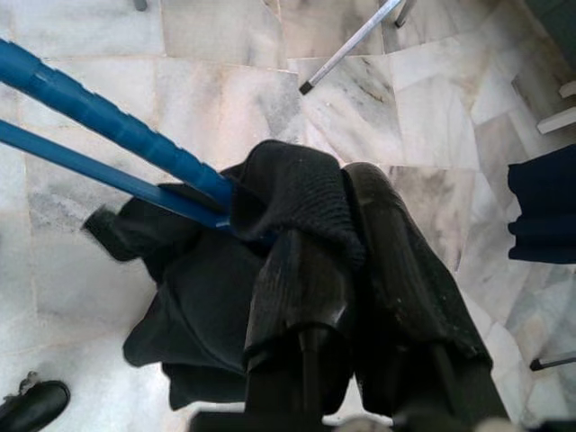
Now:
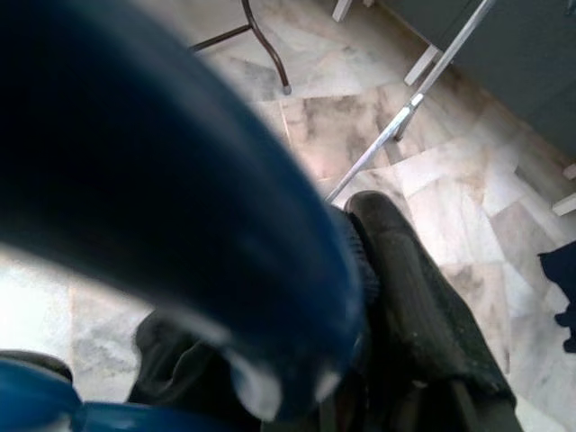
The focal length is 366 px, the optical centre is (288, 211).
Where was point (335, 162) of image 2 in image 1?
[326, 41]
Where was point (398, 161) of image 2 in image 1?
[394, 51]
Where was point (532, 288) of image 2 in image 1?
[496, 198]
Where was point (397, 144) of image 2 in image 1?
[396, 31]
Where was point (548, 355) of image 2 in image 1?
[494, 259]
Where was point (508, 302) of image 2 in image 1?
[472, 209]
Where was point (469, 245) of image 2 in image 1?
[448, 150]
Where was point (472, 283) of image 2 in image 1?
[443, 187]
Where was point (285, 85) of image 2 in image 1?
out of view
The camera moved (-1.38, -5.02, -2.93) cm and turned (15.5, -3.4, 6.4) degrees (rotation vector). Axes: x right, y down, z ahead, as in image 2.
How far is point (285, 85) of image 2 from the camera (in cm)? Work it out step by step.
Match in image 1: out of view, so can't triangulate
Estimated depth ≈ 113.6 cm
